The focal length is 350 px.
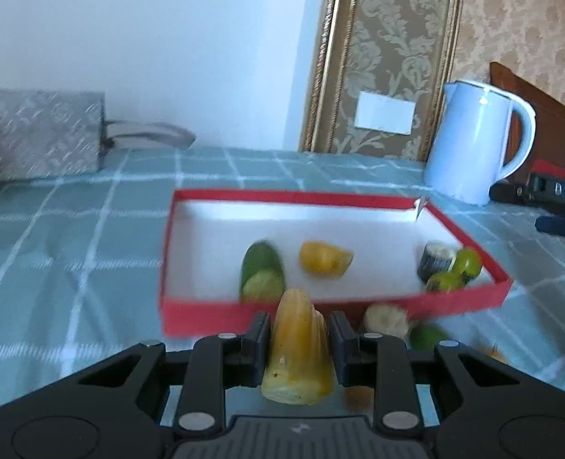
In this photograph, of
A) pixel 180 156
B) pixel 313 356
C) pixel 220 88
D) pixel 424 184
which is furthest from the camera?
pixel 220 88

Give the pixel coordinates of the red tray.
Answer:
[256, 314]

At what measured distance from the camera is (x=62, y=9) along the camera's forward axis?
0.53 meters

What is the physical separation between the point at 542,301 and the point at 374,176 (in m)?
0.39

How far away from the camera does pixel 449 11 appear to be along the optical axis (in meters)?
0.72

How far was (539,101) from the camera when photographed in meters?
0.97

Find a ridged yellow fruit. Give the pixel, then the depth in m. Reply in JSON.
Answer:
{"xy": [298, 358], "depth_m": 0.118}

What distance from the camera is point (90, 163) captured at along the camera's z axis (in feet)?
1.43

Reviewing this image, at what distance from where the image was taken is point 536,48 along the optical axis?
0.92 meters

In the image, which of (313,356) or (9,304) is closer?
(313,356)

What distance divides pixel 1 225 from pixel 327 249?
36.0 cm

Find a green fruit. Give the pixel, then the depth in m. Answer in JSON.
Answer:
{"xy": [262, 273], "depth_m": 0.248}

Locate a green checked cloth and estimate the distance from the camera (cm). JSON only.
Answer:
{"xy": [70, 252], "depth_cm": 28.3}

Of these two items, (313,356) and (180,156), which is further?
(180,156)

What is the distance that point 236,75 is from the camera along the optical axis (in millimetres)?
738

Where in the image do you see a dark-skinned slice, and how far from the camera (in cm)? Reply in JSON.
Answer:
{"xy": [433, 260], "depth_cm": 30.7}

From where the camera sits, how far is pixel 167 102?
0.71 meters

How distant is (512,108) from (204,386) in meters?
0.71

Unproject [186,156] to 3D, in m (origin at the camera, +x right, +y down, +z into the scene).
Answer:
(-0.164, -0.125, 0.571)

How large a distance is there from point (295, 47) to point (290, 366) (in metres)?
0.79

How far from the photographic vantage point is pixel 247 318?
0.726 feet

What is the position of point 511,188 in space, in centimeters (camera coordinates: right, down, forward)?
(18.6, -3.5, 23.7)
